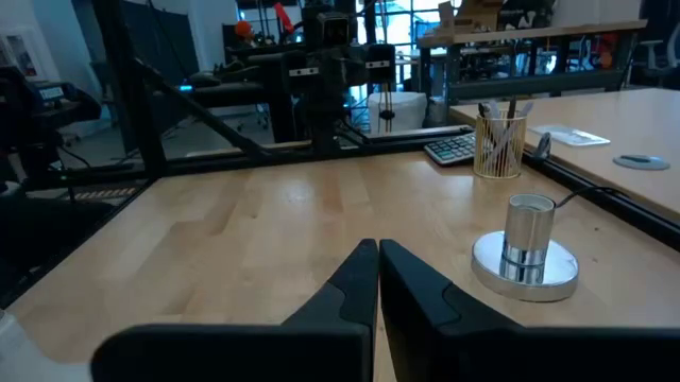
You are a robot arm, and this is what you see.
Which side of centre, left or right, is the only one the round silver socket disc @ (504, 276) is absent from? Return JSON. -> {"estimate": "left"}
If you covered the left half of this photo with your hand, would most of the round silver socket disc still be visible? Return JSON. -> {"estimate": "yes"}
